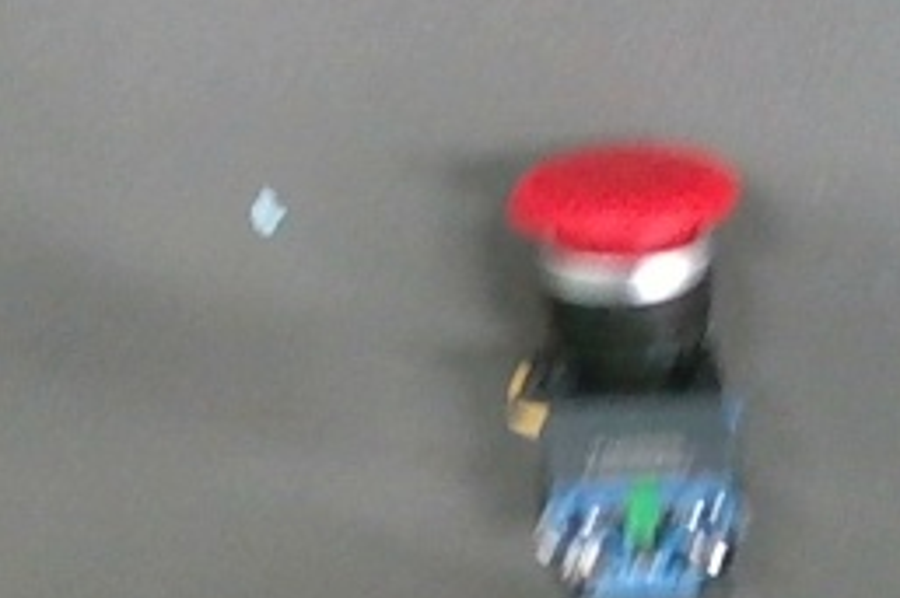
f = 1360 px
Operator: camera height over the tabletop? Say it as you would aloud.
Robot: twenty-five centimetres
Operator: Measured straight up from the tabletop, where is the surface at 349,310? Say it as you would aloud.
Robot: zero centimetres
